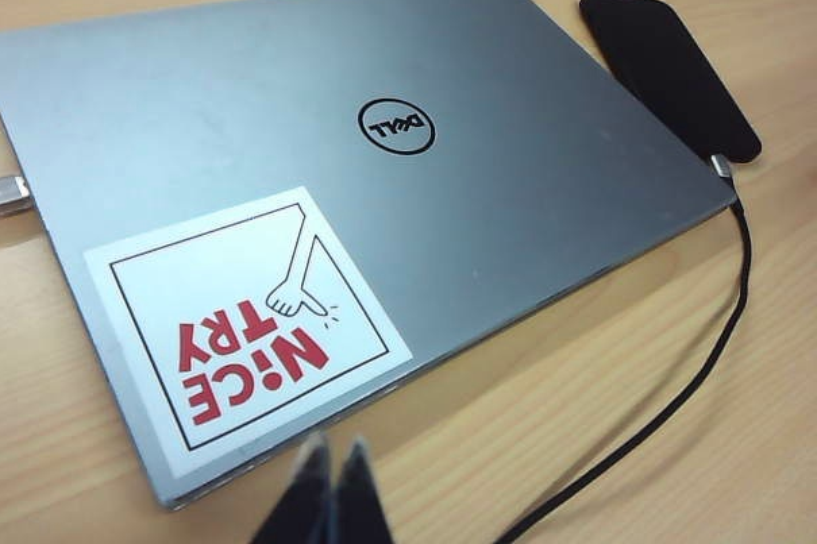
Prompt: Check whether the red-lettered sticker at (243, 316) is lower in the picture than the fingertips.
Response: no

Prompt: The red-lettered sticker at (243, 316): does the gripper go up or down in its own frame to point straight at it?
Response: down

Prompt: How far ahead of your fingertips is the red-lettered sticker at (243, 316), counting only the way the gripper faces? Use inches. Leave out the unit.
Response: 4.5

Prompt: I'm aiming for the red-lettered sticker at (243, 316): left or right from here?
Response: left

